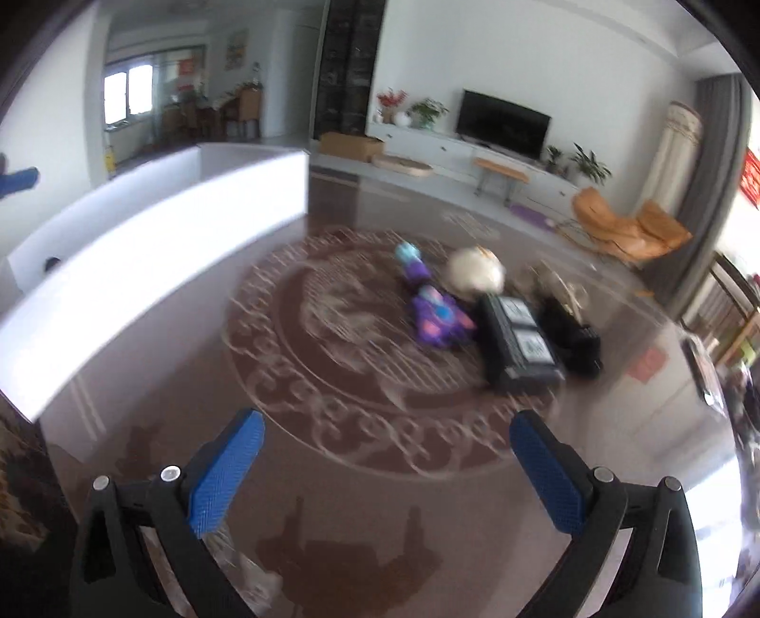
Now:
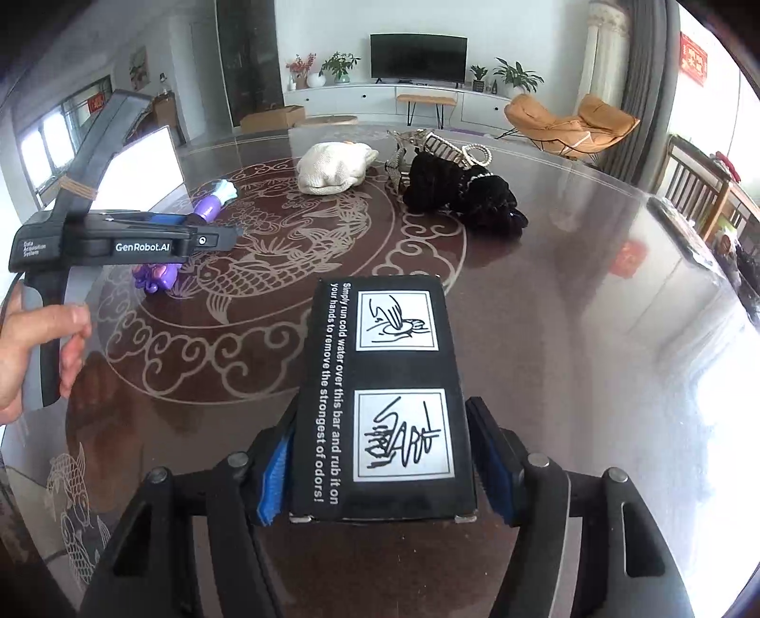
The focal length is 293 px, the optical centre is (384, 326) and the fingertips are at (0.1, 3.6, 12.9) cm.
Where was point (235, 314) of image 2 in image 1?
[411, 403]
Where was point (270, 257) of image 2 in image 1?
[431, 355]
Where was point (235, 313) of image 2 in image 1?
[411, 402]
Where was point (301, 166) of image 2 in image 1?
[454, 270]
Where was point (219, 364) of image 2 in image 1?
[401, 444]
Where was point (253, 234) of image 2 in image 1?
[409, 322]
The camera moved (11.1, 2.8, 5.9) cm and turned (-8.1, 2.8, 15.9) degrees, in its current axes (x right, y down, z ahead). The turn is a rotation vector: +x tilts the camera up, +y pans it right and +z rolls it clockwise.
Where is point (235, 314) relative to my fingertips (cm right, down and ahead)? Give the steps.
In image 1: (411, 403)
Lens distortion: too large to triangulate
Estimated depth ≈ 16.2 cm
Right of the camera ≈ -9.0 cm
Down from the camera ≈ -0.7 cm
Offset = (right, down, depth) − fingertips = (-9.0, -0.7, 16.2) − (0.1, 3.6, 12.9) = (-9.1, -4.3, 3.3) cm
Between the fingers? no
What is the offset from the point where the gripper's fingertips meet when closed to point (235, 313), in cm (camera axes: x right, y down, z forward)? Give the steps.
In image 1: (411, 402)
Lens distortion: too large to triangulate
Estimated depth ≈ 16.3 cm
Right of the camera ≈ -9.1 cm
Down from the camera ≈ -0.8 cm
Offset = (right, down, depth) − fingertips = (-9.1, -0.8, 16.3) − (0.1, 3.6, 12.9) = (-9.2, -4.4, 3.4) cm
Between the fingers? no
